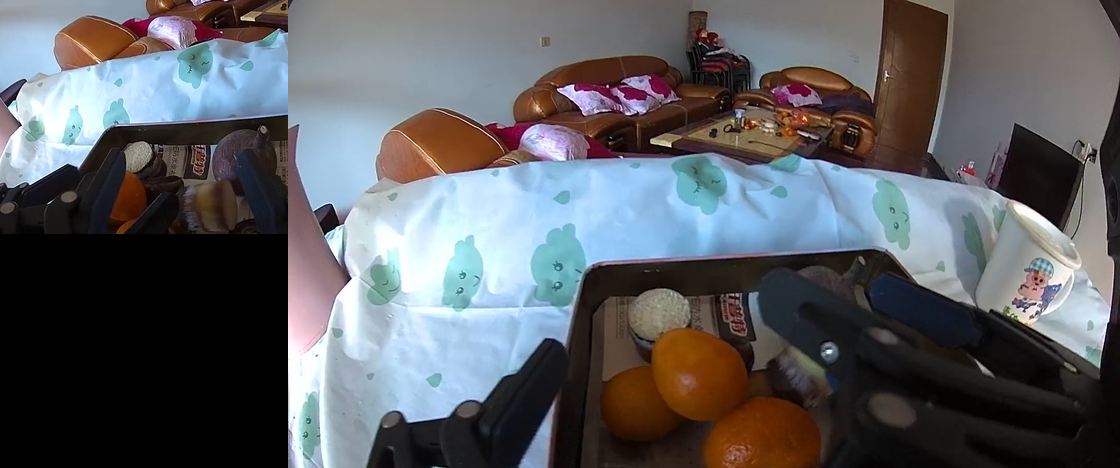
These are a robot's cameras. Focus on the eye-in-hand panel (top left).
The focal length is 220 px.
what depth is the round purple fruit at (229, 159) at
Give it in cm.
14.3 cm
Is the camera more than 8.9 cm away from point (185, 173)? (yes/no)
yes
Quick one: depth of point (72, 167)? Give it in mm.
183 mm
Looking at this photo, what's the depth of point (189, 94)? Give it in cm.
23.9 cm
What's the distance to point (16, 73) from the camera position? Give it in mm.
2062 mm
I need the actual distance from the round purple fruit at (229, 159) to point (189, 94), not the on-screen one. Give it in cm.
11.1 cm
